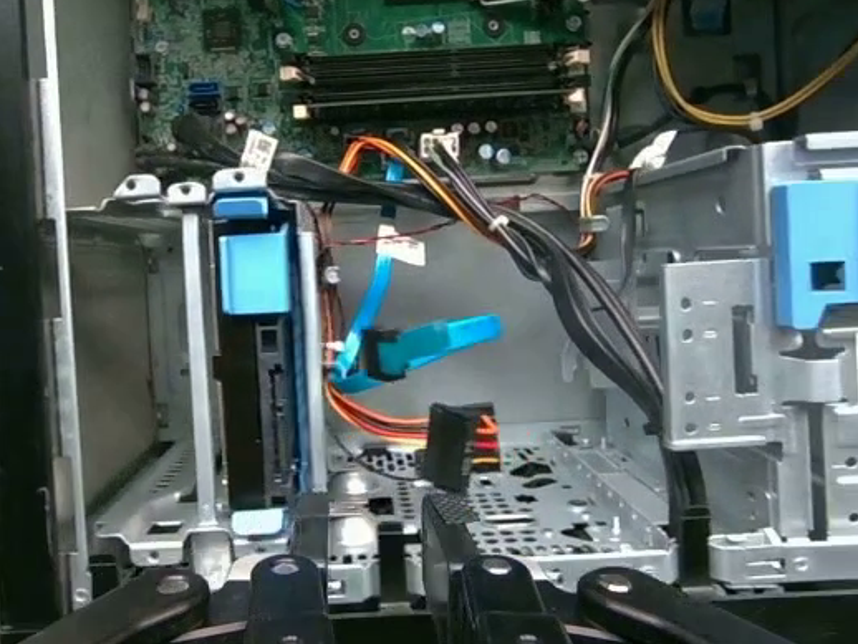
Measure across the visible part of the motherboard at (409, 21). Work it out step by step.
Physical size ≈ 24.4 cm
Edges: (133, 21), (587, 21)
Size in pixels = 587 − 133 = 454 px
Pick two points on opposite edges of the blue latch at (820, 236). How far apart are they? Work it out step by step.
Physical size ≈ 4.4 cm
Edges: (820, 181), (820, 323)
Size in pixels = 323 − 181 = 142 px
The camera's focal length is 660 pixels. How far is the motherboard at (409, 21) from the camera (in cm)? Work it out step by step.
Depth = focal length × physical size / size in pixels = 660 × 24.4 / 454 = 35.5 cm
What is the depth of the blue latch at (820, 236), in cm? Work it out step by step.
Depth = focal length × physical size / size in pixels = 660 × 4.4 / 142 = 20.5 cm
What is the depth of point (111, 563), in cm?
20.7
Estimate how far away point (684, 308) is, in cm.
20.9
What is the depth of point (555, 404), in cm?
37.3
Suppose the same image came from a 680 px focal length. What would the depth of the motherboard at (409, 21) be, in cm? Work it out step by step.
Depth = focal length × physical size / size in pixels = 680 × 24.4 / 454 = 36.5 cm
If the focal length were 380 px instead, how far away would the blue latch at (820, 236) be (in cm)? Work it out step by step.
Depth = focal length × physical size / size in pixels = 380 × 4.4 / 142 = 11.8 cm
